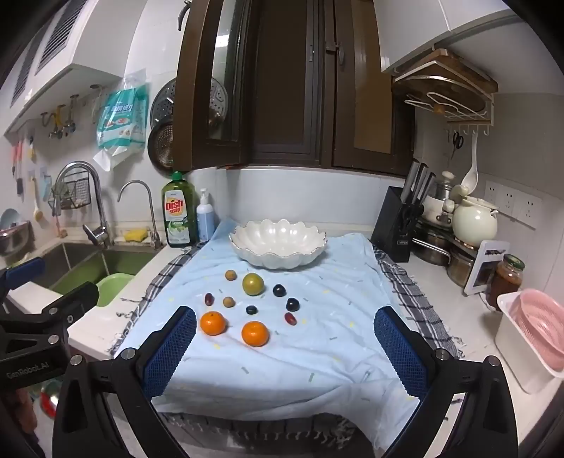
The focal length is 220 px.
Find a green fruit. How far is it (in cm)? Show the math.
Pixel: (253, 285)
Opposite edges: (242, 284), (264, 284)
Span in pixels = 264 - 242 = 22 px
Physical span ~ 4.6 cm
Distance = focal length * physical span / span in pixels = 220 * 4.6 / 22 = 46.0 cm
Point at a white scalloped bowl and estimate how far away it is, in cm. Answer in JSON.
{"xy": [267, 243], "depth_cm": 70.7}
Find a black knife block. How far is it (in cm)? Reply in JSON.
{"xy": [388, 237], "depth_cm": 64.0}
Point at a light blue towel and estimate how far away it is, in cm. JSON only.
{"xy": [328, 363], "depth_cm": 29.2}
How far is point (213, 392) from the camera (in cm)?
23.5
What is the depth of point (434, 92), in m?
0.375
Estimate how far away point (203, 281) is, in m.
0.499
